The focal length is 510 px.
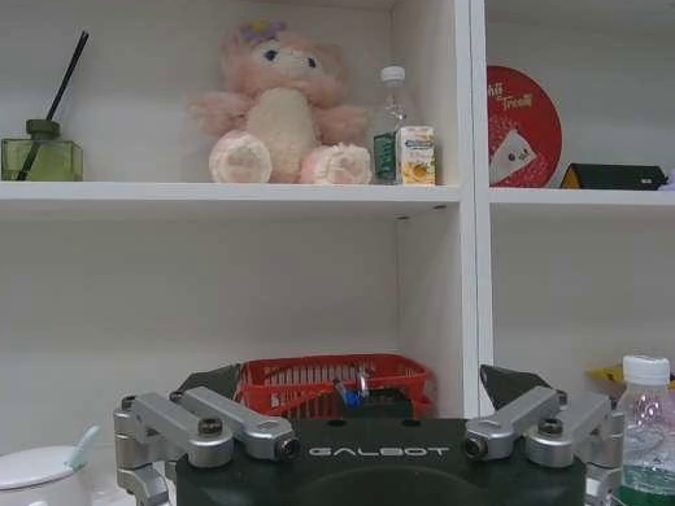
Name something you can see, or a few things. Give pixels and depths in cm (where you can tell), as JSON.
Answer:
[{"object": "red basket", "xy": [336, 384]}, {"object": "green-labelled bottle", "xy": [650, 488], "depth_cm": 37.4}]

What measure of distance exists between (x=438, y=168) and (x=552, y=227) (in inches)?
13.56

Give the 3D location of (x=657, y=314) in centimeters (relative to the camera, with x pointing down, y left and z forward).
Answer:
(11.3, -58.3, 91.8)

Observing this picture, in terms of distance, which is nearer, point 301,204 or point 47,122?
point 301,204

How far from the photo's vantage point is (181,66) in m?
0.758

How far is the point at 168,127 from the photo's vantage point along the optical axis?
752 mm

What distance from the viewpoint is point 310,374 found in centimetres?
77.3

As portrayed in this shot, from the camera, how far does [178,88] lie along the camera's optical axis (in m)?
0.755

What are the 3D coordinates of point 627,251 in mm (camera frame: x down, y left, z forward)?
(-3, -521, 907)

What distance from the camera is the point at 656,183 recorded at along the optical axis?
818 millimetres

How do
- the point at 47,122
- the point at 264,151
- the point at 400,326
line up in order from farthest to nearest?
1. the point at 400,326
2. the point at 47,122
3. the point at 264,151

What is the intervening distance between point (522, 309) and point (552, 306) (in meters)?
0.057

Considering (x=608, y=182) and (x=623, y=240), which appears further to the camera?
(x=623, y=240)

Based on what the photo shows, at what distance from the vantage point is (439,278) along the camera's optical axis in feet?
2.135

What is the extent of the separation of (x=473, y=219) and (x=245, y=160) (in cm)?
26.8

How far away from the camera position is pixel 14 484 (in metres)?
0.379

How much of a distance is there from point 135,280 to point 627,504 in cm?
64.3

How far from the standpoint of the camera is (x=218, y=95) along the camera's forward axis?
2.210 ft
